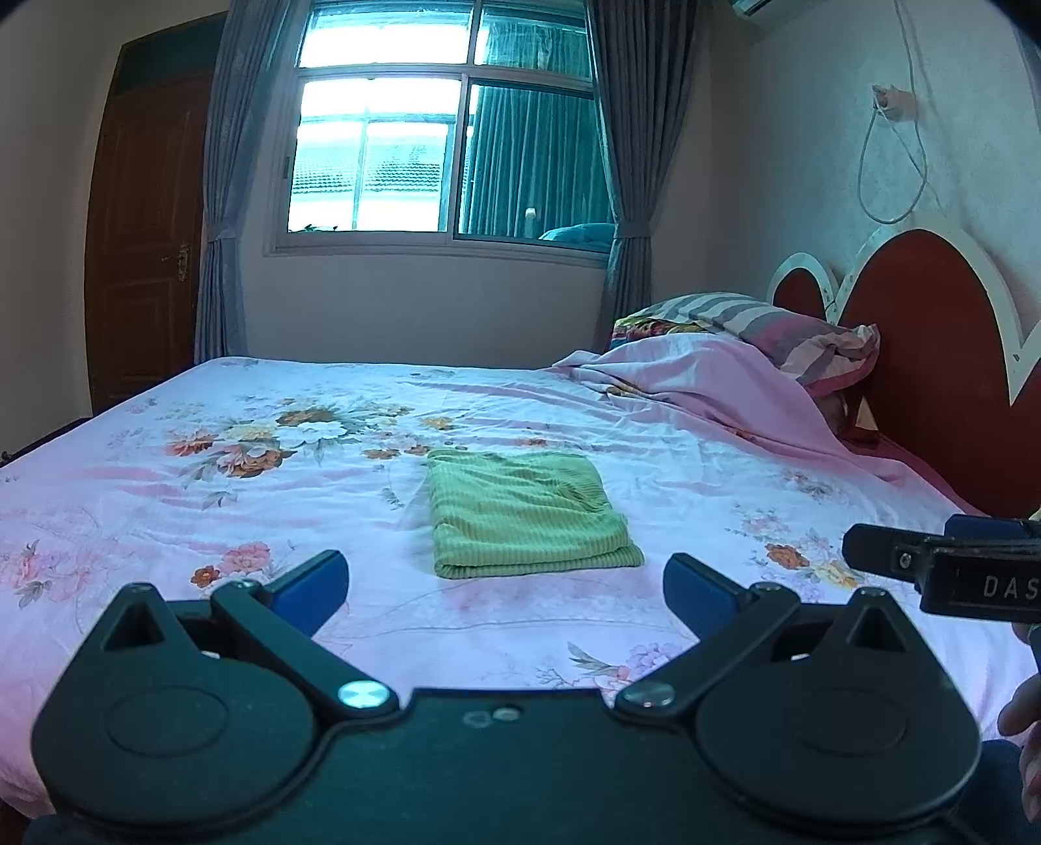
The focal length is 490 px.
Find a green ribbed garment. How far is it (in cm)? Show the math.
Position in the image: (527, 517)
Opposite edges: (430, 514), (611, 504)
Size in the image = sqrt((611 - 430)^2 + (514 - 504)^2) = 181 px
Real size ≈ 21.2 cm
Depth = focal length * real size / size in the image = 490 * 21.2 / 181 = 57.4 cm
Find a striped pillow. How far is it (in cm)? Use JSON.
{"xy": [762, 322], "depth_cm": 104.9}
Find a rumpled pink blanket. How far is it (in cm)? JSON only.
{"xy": [703, 384], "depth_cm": 98.5}
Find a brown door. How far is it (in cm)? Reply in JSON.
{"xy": [144, 234], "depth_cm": 175.2}
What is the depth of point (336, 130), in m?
1.89
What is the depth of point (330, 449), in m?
0.73
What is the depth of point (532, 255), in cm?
206.0
